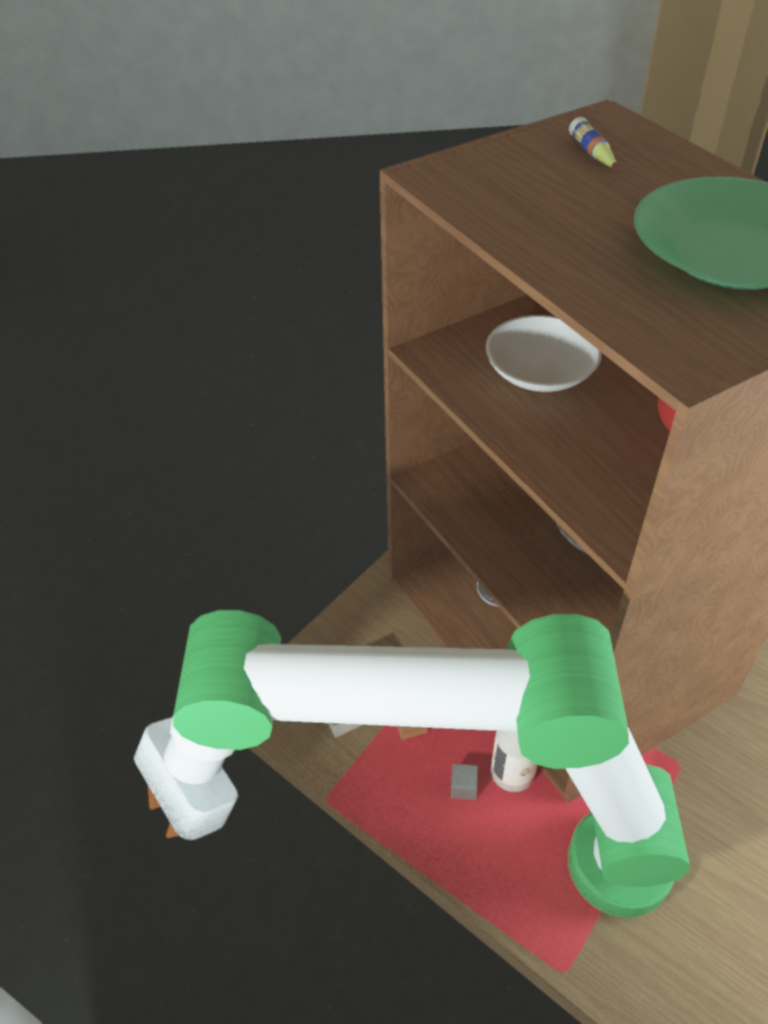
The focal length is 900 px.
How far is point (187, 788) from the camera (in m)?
0.803
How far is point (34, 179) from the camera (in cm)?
340.9
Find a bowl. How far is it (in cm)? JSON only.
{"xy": [541, 353], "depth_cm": 91.3}
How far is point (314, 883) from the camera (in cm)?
161.1
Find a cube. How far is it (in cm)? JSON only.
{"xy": [464, 781], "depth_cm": 98.9}
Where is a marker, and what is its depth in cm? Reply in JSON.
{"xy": [592, 142], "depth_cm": 79.0}
